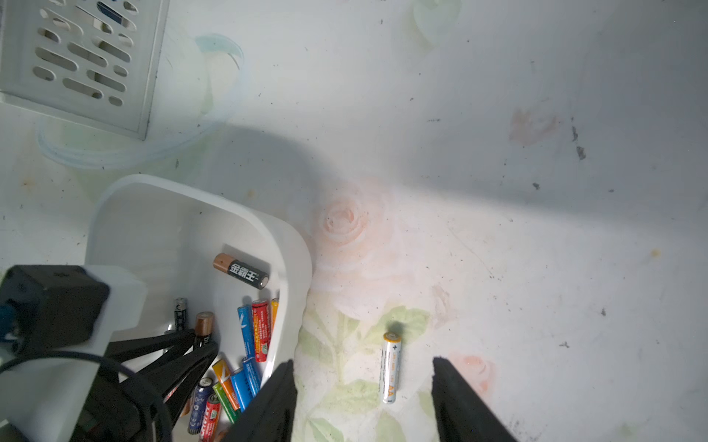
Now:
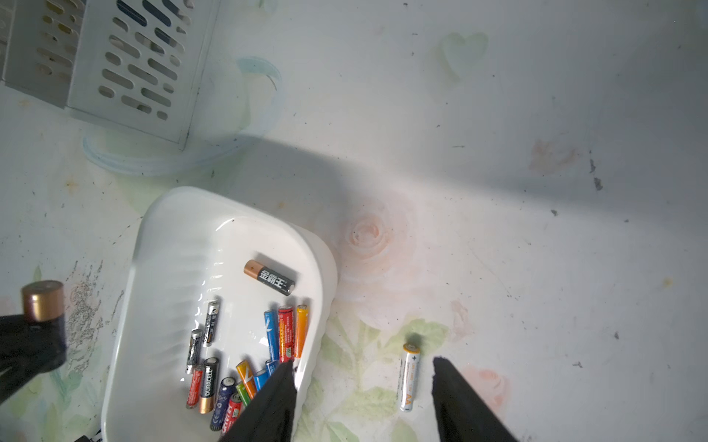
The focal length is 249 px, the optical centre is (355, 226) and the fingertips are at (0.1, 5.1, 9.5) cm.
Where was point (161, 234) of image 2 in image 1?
[118, 229]
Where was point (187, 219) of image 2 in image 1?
[145, 211]
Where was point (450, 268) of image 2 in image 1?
[430, 251]
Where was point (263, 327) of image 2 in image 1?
[237, 324]
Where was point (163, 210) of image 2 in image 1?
[117, 202]
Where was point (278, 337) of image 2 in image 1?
[253, 333]
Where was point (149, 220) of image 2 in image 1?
[102, 214]
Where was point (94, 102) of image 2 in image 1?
[30, 85]
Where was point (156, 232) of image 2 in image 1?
[112, 227]
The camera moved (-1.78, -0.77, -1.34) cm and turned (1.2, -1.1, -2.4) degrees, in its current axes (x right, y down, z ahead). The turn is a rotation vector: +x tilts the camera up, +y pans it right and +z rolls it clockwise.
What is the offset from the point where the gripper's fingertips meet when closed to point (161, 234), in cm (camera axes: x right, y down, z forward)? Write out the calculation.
Match in image 1: (118, 229)
Lens distortion: small
With the camera's turn undone = (118, 229) rotated by (-1.2, 1.1, 2.4) degrees = (127, 224)
Shift in x = 127 - 161 = -34 px
Pixels from centre = 127 - 355 = -228 px
Depth = (focal length * move right - pixels from centre * move ahead) / shift = (249 * (-1.78) - (-228) * (-1.34)) / (-34) = (-443.22 - 305.52) / (-34) = -748.74 / (-34) = 22.0 cm
Right of the camera = (x - centre x) * depth / focal length = (161 - 355) * 22.0 / 249 = -17.1 cm
Down from the camera = (y - centre y) * depth / focal length = (234 - 226) * 22.0 / 249 = 0.7 cm
Offset = (right, down, depth) - fingertips = (-17.1, 0.7, 22.0) - (0.1, 5.1, 9.5) = (-17.2, -4.4, 12.5) cm
Between the fingers? no
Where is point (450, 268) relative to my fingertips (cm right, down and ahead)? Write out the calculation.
Match in image 1: (430, 251)
Lens distortion: small
With the camera's turn undone = (430, 251) rotated by (-1.2, 1.1, 2.4) degrees = (434, 260)
Shift in x = 434 - 450 = -16 px
Pixels from centre = 434 - 355 = 79 px
Depth = (focal length * move right - pixels from centre * move ahead) / shift = (249 * (-1.78) - 79 * (-1.34)) / (-16) = (-443.22 - (-105.86)) / (-16) = -337.36 / (-16) = 21.1 cm
Right of the camera: about 8.1 cm
Down from the camera: about 3.3 cm
Offset = (right, down, depth) - fingertips = (8.1, 3.3, 21.1) - (0.1, 5.1, 9.5) = (8.0, -1.8, 11.6) cm
Between the fingers? no
